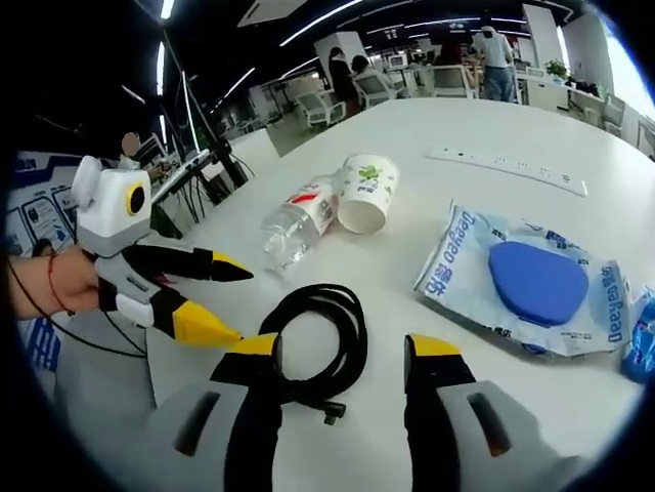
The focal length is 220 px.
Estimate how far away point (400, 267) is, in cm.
19.7
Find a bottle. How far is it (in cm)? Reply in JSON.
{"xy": [294, 228], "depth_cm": 22.8}
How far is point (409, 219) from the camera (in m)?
0.239
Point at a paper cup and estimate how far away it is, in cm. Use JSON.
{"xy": [366, 176], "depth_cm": 22.5}
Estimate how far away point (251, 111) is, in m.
4.329
